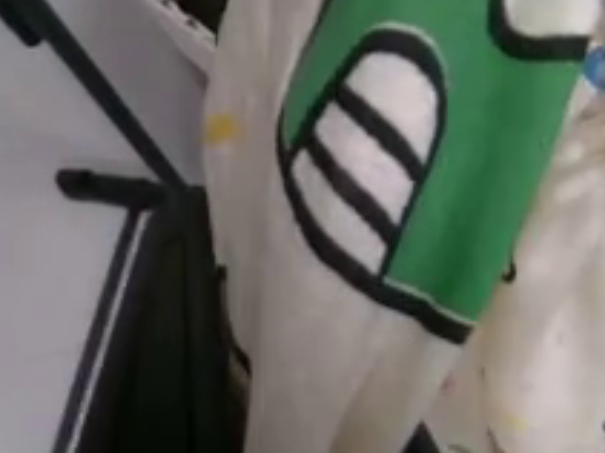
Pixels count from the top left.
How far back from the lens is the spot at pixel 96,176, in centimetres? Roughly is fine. 129
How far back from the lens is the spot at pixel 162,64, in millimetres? 1378
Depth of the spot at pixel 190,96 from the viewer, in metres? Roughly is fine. 1.34
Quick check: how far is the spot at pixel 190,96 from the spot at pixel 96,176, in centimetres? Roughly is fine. 18
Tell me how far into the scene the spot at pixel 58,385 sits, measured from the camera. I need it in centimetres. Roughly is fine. 121
